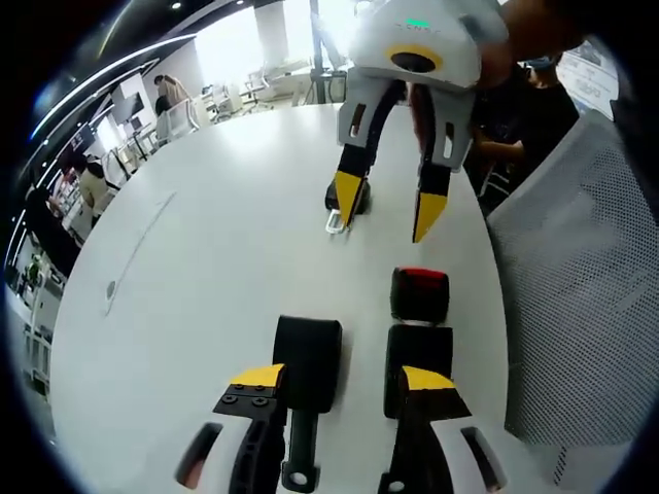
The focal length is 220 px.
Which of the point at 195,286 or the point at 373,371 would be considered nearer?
the point at 373,371

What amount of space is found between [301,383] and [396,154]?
341mm

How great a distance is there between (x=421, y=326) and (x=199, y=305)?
0.701 feet

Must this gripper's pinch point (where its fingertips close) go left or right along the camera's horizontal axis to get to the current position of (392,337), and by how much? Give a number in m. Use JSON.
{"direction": "right", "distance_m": 0.035}

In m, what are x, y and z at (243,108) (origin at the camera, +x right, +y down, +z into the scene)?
(-1.690, -2.711, 2.871)

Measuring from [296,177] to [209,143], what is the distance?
1.219 ft

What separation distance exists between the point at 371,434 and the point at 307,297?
132 mm

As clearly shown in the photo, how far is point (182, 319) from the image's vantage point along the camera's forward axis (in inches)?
7.25

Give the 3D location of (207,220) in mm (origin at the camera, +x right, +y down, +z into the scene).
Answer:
(-184, -58, 261)

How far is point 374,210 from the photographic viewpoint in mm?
247

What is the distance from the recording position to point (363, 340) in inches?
6.71

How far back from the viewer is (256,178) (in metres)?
0.303

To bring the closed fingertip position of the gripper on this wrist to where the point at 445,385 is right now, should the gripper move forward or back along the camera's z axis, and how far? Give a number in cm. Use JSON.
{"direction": "back", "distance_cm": 3.9}

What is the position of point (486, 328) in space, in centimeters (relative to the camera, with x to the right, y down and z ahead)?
(13.9, 6.3, 16.4)

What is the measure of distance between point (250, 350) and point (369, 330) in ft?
0.343

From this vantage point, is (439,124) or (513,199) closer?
(439,124)

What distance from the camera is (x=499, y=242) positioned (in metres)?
0.219

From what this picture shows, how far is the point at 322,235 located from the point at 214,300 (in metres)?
0.135

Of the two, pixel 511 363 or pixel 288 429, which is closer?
pixel 288 429

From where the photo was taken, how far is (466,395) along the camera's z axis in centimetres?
13.5

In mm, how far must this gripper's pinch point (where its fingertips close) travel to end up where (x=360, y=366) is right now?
52

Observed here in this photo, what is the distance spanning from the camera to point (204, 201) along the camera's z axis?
0.288 metres

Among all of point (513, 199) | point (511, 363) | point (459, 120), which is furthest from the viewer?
point (513, 199)

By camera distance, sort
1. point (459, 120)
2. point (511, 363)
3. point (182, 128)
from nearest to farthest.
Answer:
point (459, 120)
point (511, 363)
point (182, 128)

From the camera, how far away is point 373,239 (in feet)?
0.738

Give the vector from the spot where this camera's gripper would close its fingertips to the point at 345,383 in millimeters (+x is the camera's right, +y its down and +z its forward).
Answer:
(1, 37, 36)

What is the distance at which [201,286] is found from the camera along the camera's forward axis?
20.5cm
